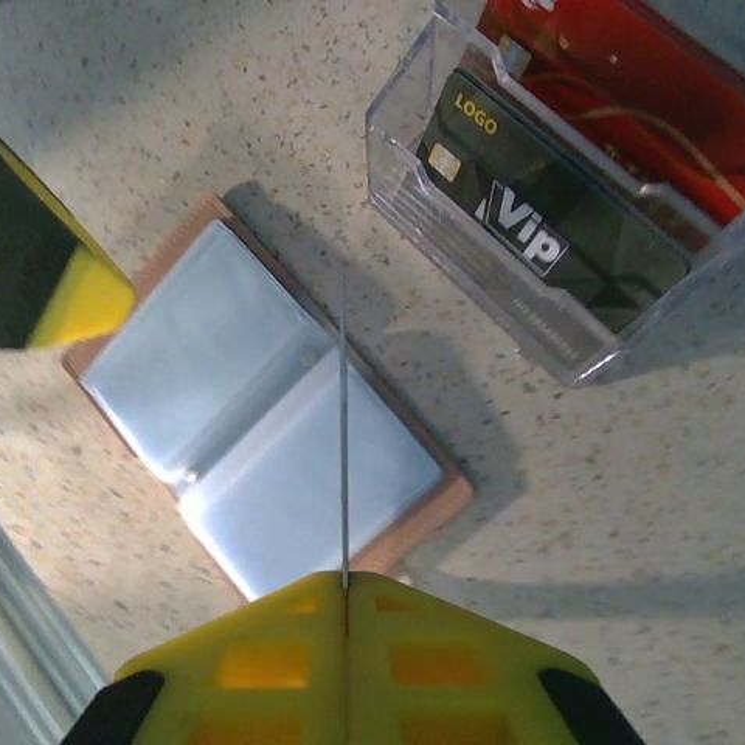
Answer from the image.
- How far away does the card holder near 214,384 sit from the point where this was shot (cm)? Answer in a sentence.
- From the viewpoint of this photo, the card holder near 214,384 is 24.2 centimeters away.
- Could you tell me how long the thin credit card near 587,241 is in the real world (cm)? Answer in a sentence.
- The overall length of the thin credit card near 587,241 works out to 8.4 centimeters.
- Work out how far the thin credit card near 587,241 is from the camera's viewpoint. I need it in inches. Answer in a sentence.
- Looking through the camera, the thin credit card near 587,241 is about 6.7 inches away.
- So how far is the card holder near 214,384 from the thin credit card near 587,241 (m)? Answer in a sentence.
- Measured point to point, the card holder near 214,384 and the thin credit card near 587,241 are 0.145 meters apart.
